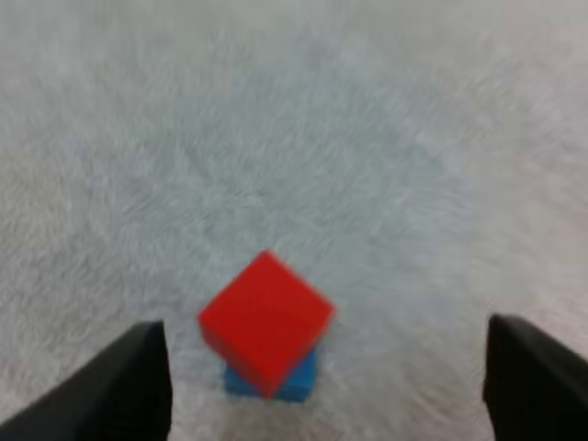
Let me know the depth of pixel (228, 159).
12.6 inches or so.
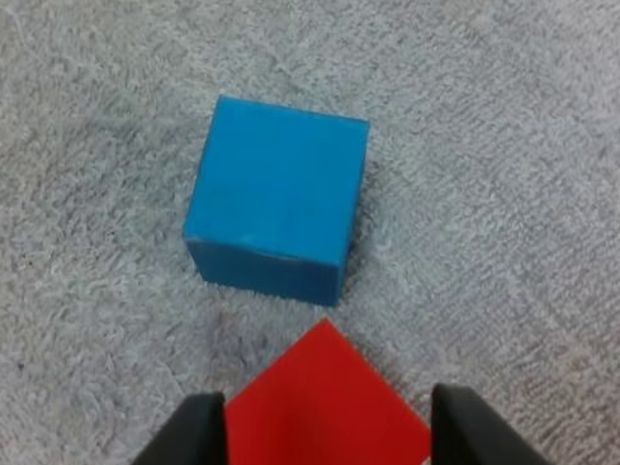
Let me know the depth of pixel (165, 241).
8.6 inches or so.
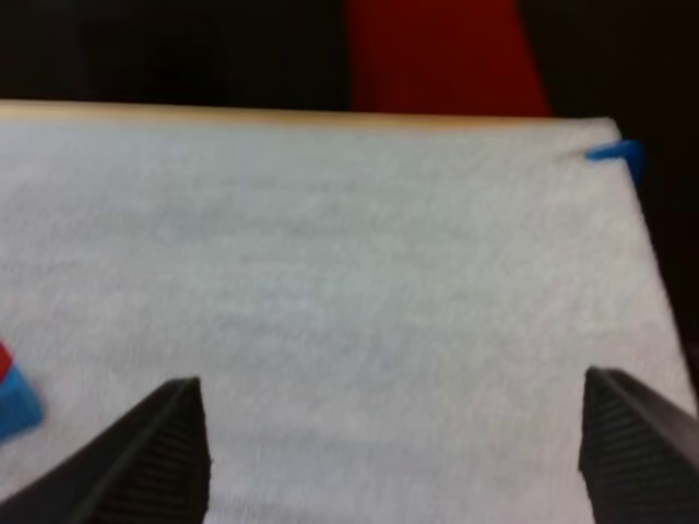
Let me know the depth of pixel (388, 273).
20.7 inches or so.
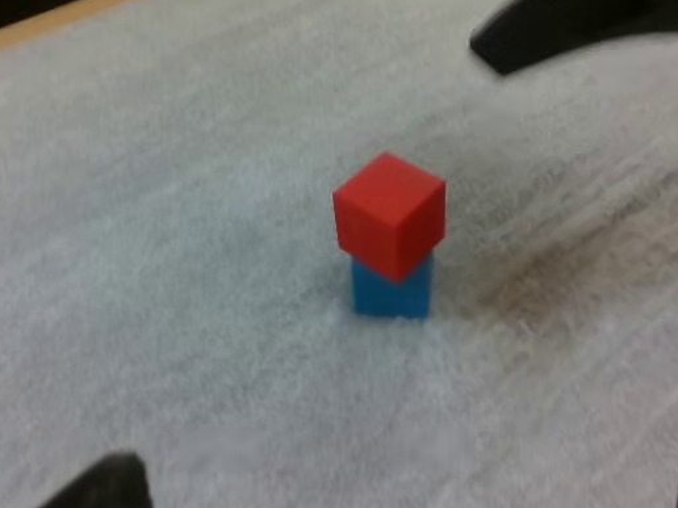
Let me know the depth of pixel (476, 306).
14.2 inches or so.
